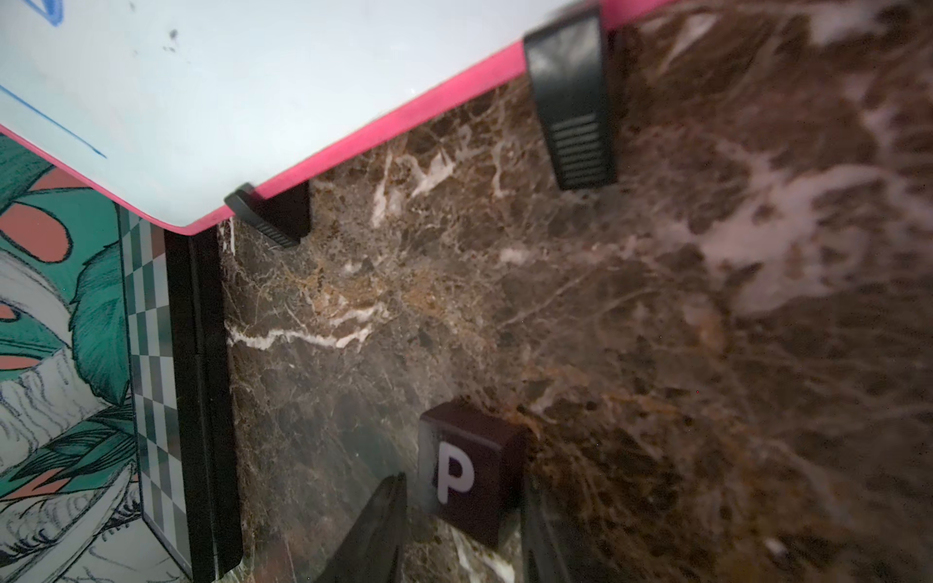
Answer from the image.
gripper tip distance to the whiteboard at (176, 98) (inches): 5.8
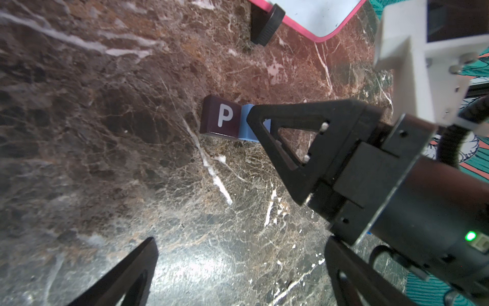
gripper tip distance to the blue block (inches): 3.4
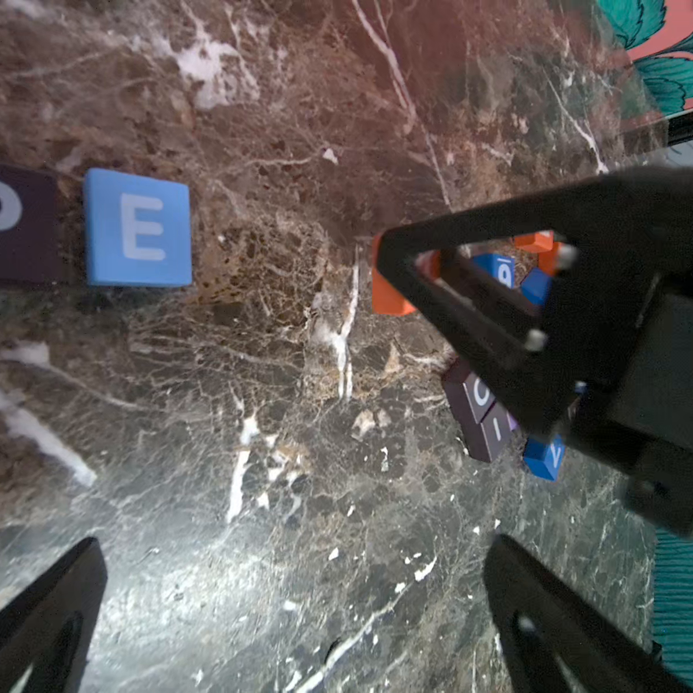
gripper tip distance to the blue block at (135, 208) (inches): 4.0
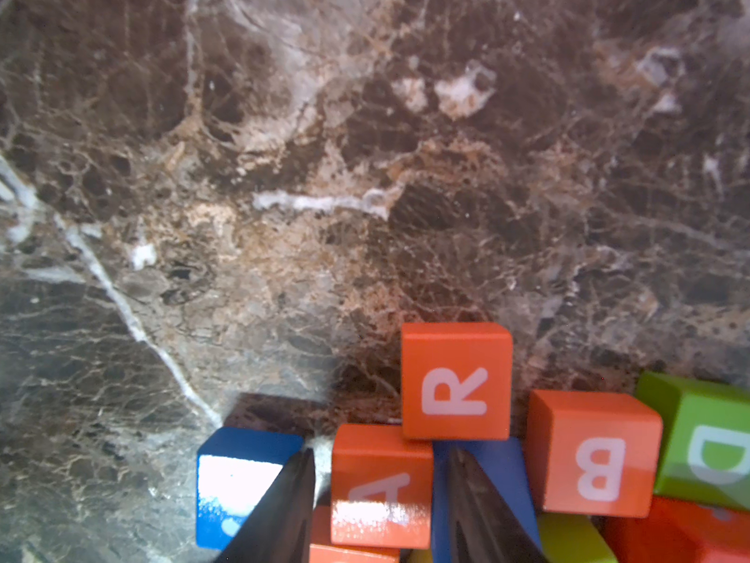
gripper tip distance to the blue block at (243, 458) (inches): 1.6
